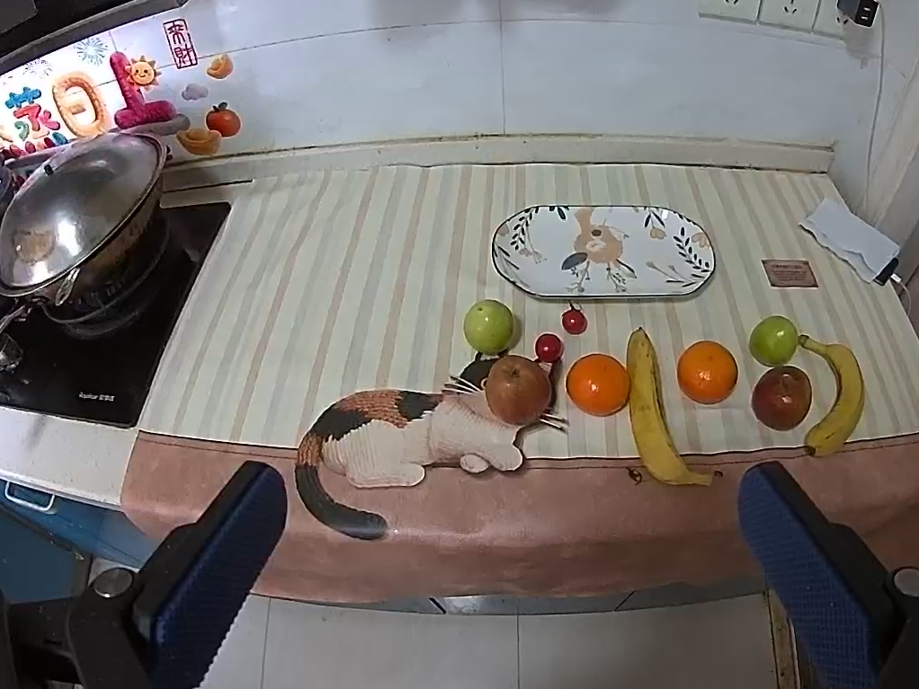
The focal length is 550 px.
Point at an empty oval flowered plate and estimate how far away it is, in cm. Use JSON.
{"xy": [602, 254], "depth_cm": 69.6}
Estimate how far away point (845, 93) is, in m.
0.72
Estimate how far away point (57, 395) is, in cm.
56.4
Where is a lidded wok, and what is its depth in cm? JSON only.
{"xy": [74, 225], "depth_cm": 53.5}
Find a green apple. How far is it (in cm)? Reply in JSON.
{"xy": [488, 324], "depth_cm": 57.3}
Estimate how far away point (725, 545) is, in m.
0.49
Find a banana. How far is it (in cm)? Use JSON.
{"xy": [651, 410], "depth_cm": 52.2}
